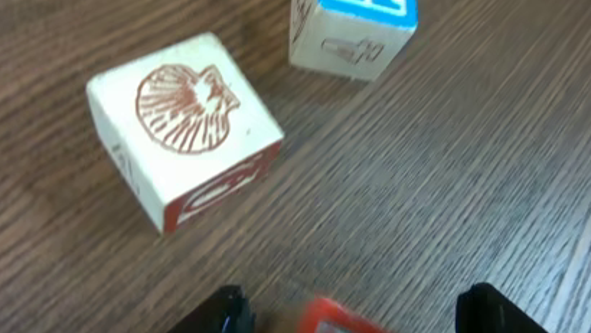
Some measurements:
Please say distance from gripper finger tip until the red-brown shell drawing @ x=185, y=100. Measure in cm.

Roughly 5.6 centimeters.

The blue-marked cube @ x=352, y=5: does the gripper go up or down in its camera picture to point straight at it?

I'd say up.

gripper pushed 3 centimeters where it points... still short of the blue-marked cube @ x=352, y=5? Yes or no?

yes

